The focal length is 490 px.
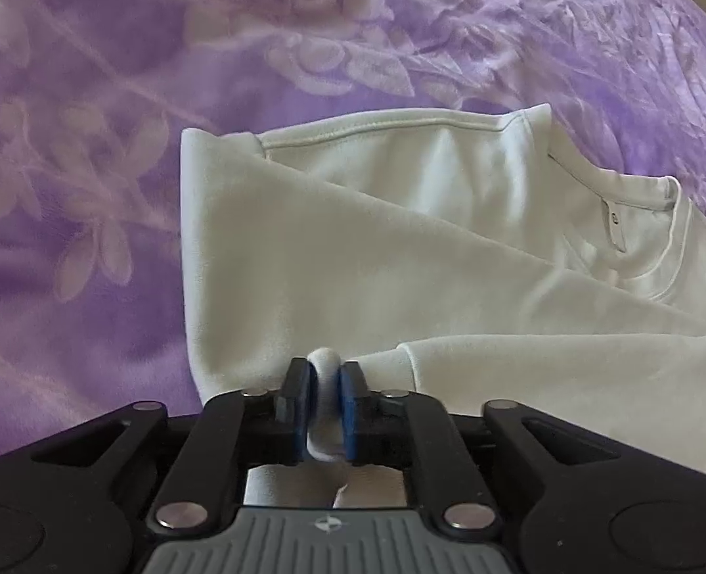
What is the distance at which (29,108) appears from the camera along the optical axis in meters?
0.152

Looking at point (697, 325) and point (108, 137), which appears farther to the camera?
point (697, 325)

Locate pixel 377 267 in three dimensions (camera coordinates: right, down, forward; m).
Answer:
(0.010, -0.008, 0.198)

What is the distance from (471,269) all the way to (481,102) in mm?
116

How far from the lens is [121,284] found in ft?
0.513

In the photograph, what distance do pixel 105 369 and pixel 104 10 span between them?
16.6 cm

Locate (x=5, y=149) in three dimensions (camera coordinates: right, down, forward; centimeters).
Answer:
(-12.9, -4.9, 14.3)

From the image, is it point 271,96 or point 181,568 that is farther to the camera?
point 271,96

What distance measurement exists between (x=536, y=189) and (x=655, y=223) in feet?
0.441

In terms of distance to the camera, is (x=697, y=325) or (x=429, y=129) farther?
(x=697, y=325)

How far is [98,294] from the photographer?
0.151 metres

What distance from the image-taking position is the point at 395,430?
0.330 feet

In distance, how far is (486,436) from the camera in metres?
0.091

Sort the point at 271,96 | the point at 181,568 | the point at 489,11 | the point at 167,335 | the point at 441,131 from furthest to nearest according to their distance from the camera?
the point at 489,11 > the point at 441,131 > the point at 271,96 > the point at 167,335 > the point at 181,568

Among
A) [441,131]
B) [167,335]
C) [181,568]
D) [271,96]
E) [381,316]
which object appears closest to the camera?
[181,568]

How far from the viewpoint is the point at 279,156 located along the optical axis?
0.203m

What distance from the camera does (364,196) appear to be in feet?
0.666

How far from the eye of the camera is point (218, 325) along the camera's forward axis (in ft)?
0.524

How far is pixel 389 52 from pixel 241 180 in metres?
0.141

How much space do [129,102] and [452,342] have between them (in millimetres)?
165

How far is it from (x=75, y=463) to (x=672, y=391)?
0.298 m

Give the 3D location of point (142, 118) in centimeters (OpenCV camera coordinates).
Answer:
(-8.9, -7.1, 18.5)

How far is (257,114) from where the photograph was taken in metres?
0.213
